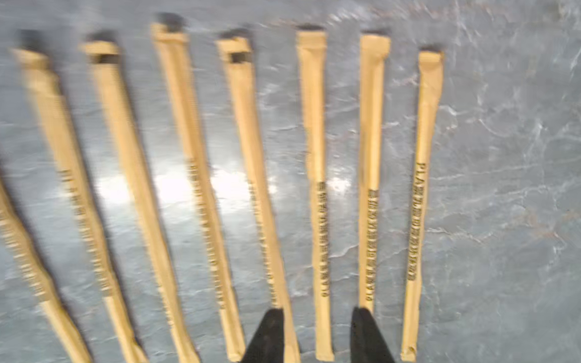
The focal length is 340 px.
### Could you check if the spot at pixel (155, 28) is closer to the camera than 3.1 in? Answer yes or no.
No

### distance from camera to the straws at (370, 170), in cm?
The straws at (370, 170) sits about 20.0 cm away.

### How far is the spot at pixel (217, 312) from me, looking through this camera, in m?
Looks like 0.260 m.

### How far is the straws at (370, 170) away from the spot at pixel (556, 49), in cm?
Somewhere around 11.8 cm.

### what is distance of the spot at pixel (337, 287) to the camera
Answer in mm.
It's about 253 mm away.

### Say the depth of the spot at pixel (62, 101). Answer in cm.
It's roughly 18.0 cm from the lens.

